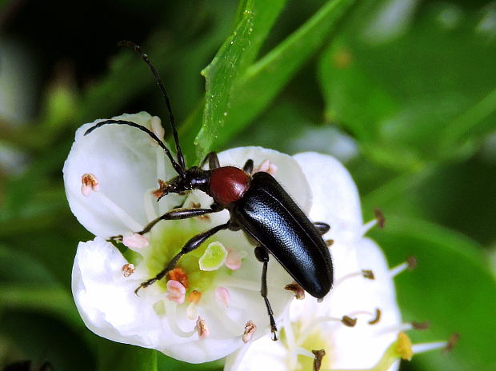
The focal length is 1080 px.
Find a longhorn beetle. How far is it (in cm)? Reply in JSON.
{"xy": [246, 213], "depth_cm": 4.9}
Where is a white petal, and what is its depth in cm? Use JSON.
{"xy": [114, 176], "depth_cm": 4.7}
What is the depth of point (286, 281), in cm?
4.7
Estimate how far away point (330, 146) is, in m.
0.062
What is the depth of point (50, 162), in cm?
5.6
